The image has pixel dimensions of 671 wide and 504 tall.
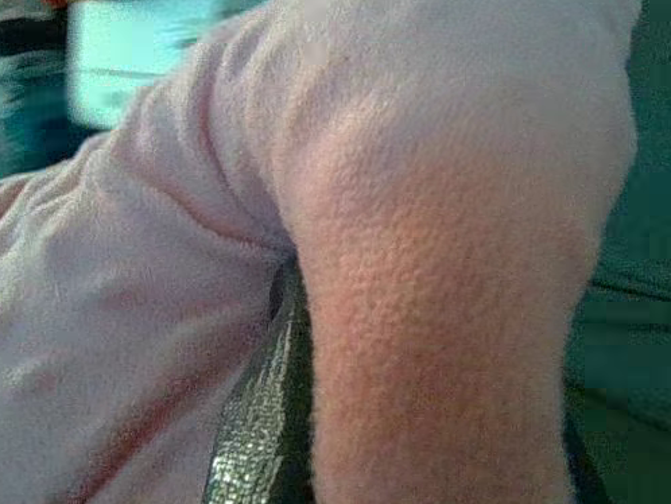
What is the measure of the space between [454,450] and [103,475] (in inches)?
2.55

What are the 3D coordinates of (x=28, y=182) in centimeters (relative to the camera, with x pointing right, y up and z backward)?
(-8.5, 1.9, -15.1)

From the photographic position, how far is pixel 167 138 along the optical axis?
10.7 cm

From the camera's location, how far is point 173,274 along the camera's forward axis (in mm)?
104

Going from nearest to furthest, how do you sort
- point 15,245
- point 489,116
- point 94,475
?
point 489,116, point 94,475, point 15,245

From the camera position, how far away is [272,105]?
0.081m

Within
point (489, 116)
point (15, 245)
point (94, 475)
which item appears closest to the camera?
point (489, 116)

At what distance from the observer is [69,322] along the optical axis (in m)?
0.101

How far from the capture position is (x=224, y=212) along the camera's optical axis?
0.103m

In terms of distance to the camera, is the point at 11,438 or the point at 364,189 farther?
the point at 11,438

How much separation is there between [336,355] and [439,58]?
0.037 m

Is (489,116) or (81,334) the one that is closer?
(489,116)

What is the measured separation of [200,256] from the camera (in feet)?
0.341

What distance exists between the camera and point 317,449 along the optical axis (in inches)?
2.43

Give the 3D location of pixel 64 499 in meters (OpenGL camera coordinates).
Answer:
(-0.044, -0.040, -0.091)

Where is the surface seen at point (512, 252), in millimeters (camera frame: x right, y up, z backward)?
(18, 0, -57)

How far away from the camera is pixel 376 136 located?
0.061 m

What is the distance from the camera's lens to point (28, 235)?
11.7 centimetres

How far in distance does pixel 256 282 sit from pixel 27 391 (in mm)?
45

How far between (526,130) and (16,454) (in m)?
0.096

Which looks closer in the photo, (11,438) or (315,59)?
(315,59)

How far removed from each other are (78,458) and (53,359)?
0.018 m

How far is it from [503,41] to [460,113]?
0.052 ft
